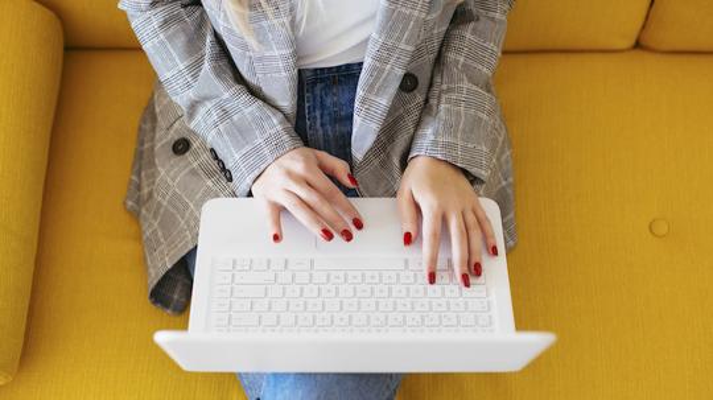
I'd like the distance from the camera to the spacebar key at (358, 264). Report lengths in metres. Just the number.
1.27
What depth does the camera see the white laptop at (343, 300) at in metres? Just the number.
1.25
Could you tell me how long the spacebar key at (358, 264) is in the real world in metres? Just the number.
0.10
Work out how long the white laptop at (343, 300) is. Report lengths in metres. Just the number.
0.41
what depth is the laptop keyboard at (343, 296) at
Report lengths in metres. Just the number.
1.25
